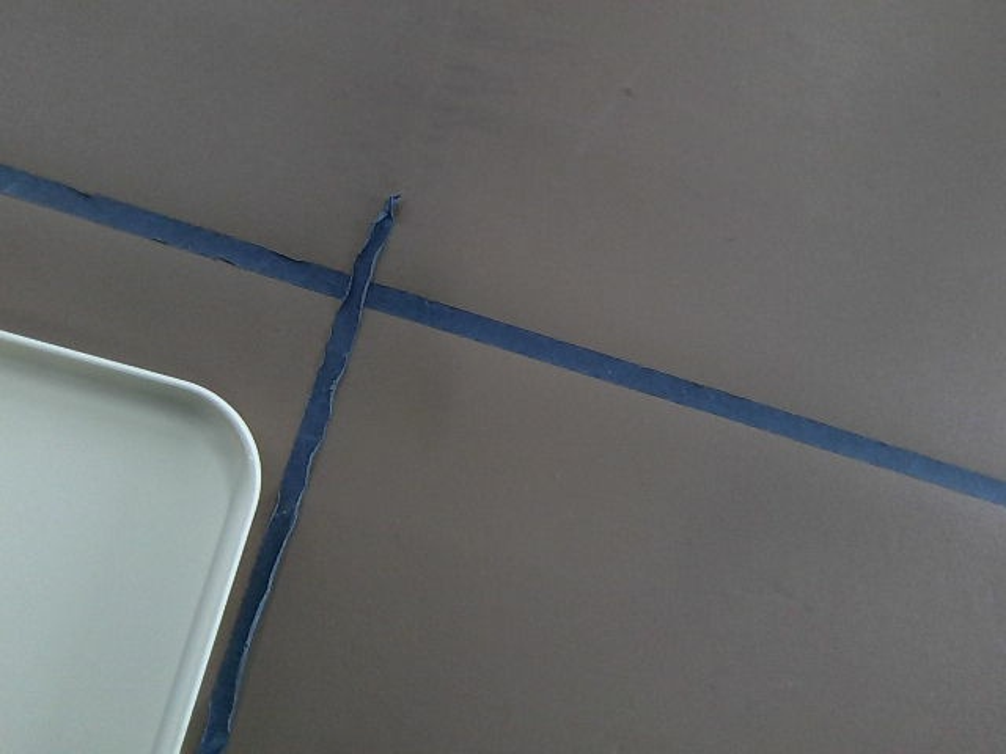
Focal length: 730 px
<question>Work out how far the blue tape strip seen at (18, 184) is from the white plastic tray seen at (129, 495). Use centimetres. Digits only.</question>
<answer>11.7</answer>
